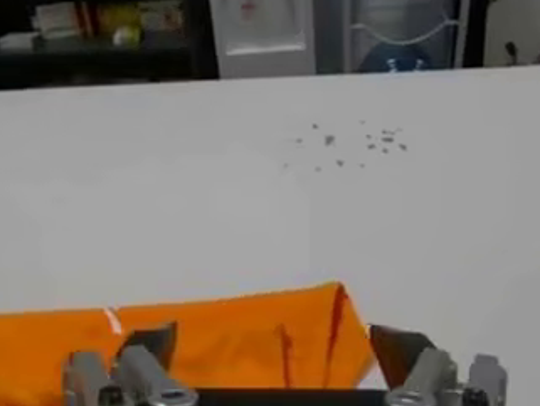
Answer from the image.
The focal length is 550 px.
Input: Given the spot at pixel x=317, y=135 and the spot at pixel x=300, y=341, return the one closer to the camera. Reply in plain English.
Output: I'd say the spot at pixel x=300, y=341.
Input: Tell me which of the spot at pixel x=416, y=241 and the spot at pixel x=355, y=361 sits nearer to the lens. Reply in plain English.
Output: The spot at pixel x=355, y=361, I think.
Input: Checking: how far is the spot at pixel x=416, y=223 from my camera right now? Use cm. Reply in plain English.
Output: I'd estimate 42.9 cm.
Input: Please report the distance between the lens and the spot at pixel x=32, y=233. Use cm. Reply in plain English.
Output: Estimated at 45.8 cm.
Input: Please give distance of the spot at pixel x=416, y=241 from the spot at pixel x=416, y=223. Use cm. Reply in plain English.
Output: Straight line: 2.3 cm.
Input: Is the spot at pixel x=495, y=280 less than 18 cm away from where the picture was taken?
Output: No
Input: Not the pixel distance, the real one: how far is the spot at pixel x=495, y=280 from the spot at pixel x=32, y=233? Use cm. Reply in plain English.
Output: About 36.3 cm apart.
